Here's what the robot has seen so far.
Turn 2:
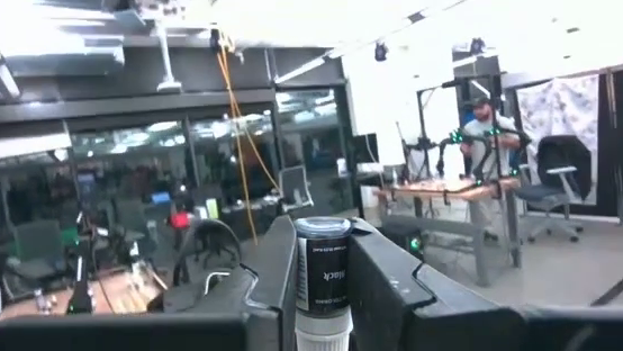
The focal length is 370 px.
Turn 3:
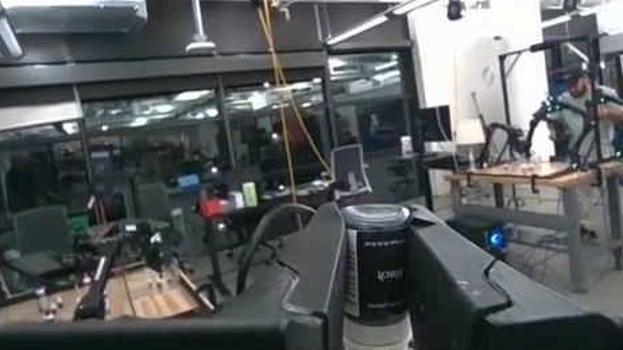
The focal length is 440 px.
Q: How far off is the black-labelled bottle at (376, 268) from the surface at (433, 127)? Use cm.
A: About 409 centimeters
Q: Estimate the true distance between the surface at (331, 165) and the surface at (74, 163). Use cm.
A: About 260 centimeters
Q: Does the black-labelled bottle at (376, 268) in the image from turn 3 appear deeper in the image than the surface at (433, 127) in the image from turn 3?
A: No
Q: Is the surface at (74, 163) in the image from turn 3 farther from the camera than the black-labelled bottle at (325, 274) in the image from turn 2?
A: Yes
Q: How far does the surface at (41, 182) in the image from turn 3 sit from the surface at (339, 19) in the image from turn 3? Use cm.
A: About 345 centimeters
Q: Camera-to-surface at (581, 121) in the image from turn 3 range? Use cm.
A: About 316 centimeters
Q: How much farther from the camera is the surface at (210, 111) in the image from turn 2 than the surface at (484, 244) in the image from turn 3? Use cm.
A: 117 centimeters
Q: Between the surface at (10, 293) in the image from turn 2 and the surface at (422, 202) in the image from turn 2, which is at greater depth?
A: The surface at (422, 202) in the image from turn 2
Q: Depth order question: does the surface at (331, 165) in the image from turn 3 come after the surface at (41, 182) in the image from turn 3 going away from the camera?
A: Yes
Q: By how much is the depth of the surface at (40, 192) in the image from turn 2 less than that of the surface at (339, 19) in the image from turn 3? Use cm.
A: 151 centimeters
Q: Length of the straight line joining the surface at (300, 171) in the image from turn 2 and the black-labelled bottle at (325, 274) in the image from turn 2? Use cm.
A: About 528 centimeters
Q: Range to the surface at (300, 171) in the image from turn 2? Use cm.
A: About 537 centimeters
